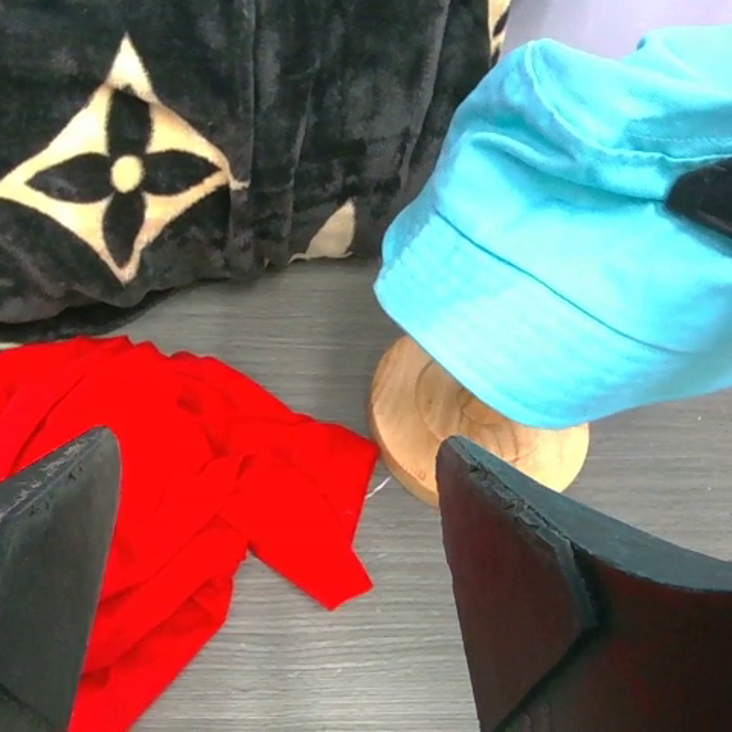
Prompt: To centre the teal hat in a zoomed-in view, which direction should the image itself be dragged, left or right?
Response: left

Prompt: Turning the photo 90 degrees so its right edge becomes the bottom, would the teal hat be below or above the gripper?
Response: below

